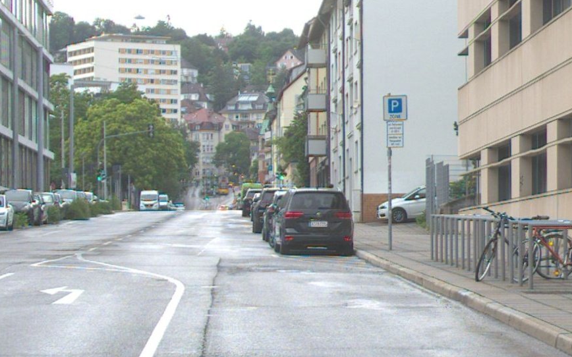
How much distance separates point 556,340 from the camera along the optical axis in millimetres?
21323

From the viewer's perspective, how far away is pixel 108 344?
835 inches

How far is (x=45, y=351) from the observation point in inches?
803

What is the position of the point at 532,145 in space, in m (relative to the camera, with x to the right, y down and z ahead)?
(6.86, -0.91, 62.67)

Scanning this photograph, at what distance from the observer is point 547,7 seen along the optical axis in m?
59.5

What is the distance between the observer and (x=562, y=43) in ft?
186

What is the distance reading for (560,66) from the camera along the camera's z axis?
57.4m

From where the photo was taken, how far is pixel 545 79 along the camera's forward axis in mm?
60086

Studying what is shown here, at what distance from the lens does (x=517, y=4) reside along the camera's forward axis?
6662cm

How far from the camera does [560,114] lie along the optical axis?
2256 inches
